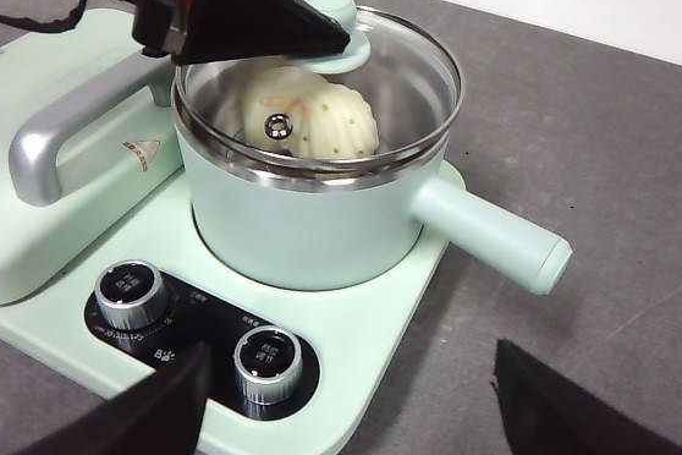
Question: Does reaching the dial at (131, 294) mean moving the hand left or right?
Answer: Left.

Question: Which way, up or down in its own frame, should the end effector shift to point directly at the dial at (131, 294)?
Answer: Down.

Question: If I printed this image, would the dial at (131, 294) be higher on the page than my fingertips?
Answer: Yes.

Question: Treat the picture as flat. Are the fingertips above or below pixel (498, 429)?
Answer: Above.

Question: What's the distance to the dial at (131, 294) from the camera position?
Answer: About 0.284 m.

